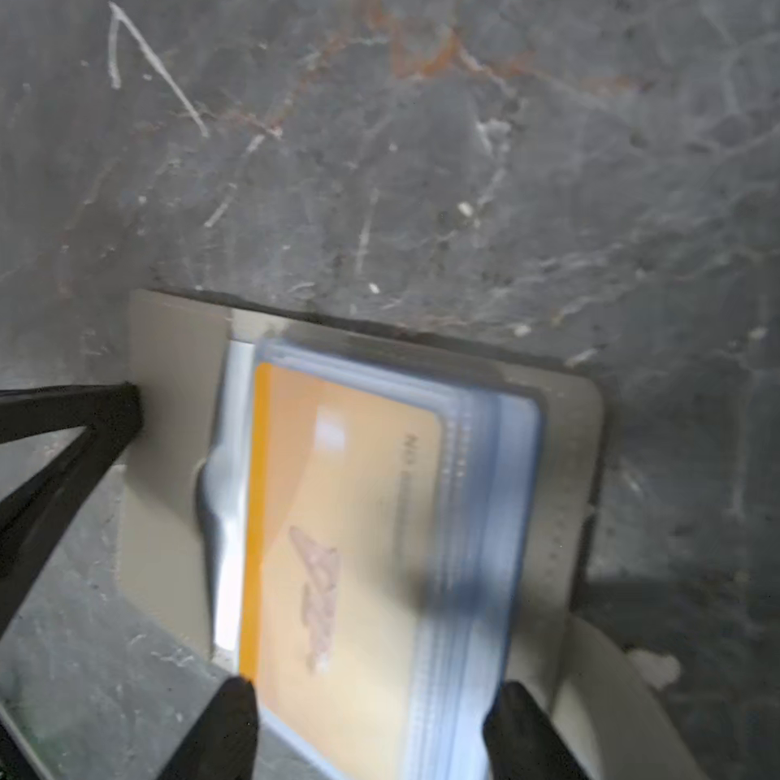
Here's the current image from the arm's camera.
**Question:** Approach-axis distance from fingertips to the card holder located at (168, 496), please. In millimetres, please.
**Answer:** About 91 mm, forward only.

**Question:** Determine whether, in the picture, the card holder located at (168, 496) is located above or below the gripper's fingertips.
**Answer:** In the picture, the card holder located at (168, 496) is above the gripper's fingertips.

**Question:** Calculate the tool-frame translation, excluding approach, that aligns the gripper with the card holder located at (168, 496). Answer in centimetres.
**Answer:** It's 7.5 cm to the left and 2.7 cm down.

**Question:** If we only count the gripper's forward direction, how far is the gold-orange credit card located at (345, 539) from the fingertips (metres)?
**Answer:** 0.035 m forward.

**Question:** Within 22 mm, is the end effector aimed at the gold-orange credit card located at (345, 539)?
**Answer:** Yes.

